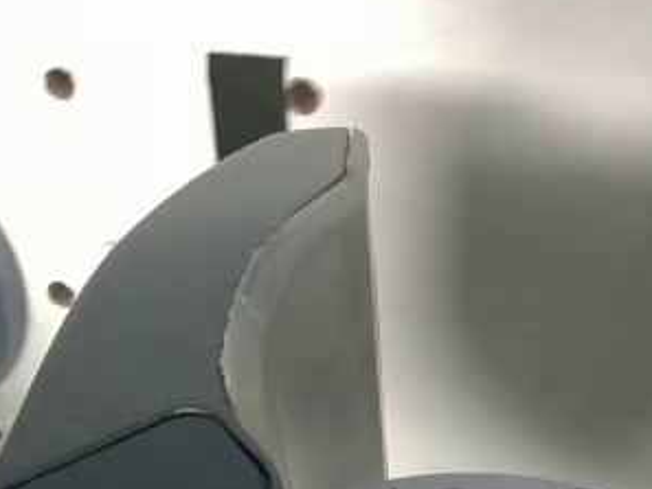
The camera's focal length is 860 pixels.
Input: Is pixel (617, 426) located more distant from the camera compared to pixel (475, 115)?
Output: Yes.
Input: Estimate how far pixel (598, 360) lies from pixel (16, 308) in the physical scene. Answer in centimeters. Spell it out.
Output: Seventeen centimetres.
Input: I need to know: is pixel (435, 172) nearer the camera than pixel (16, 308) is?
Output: Yes.
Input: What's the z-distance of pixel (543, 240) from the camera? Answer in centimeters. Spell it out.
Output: Twenty-one centimetres.
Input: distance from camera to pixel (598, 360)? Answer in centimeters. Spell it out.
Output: Twenty-three centimetres.
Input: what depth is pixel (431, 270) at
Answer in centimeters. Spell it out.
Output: Twenty-two centimetres.
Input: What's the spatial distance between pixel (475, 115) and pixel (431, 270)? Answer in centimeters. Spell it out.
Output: Four centimetres.
